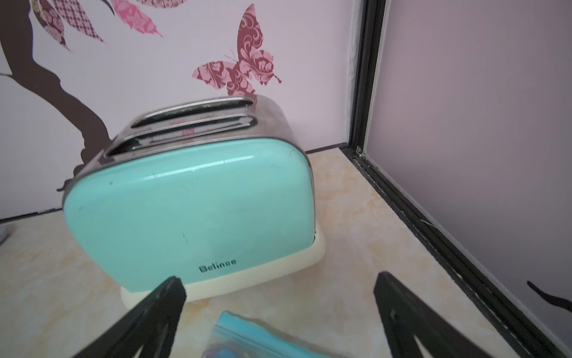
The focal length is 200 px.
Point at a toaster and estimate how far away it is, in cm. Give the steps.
Pixel: (186, 211)
Endpoints: (69, 230), (312, 172)
Span in pixels = √((312 - 69)² + (230 - 172)²) = 250 px
Actual span ≈ 23.9 cm
Depth = focal length × actual span / span in pixels = 200 × 23.9 / 250 = 19.1 cm
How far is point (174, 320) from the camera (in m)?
0.089
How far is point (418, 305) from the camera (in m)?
0.071
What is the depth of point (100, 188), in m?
0.175
